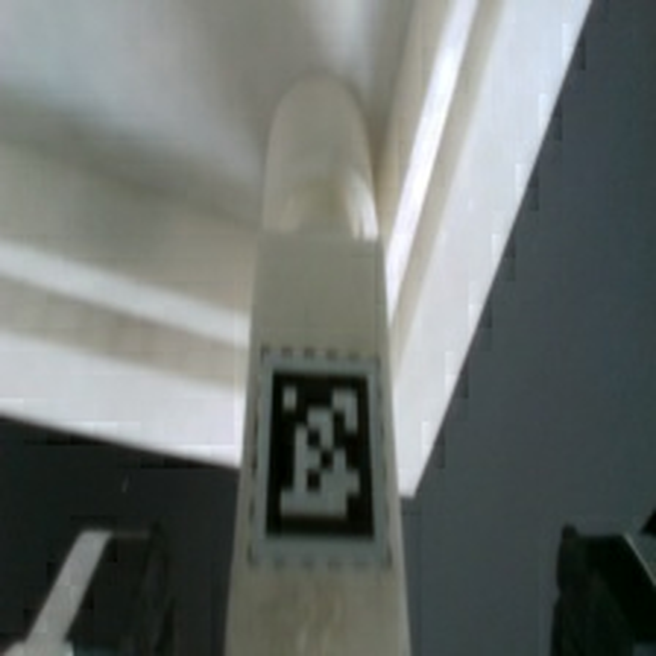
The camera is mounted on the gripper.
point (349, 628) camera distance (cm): 8
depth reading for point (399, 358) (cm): 15
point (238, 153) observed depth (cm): 14
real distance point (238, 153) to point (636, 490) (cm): 21
